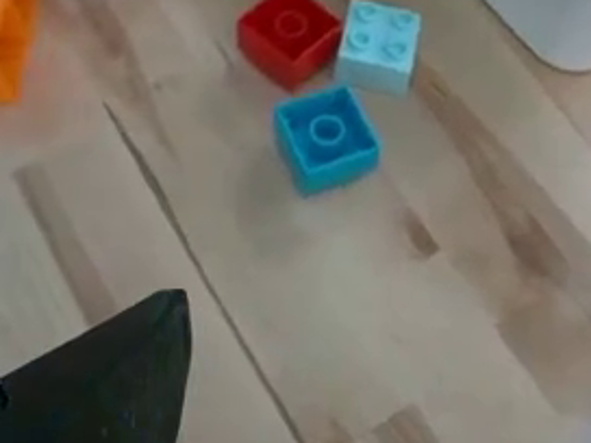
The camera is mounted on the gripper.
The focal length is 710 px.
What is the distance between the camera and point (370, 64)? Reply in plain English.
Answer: It's 11.5 inches away.
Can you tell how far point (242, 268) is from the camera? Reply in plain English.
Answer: The depth is 10.8 inches.
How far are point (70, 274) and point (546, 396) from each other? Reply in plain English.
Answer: Just about 7.2 inches.
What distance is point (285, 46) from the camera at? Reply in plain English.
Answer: It's 11.6 inches away.
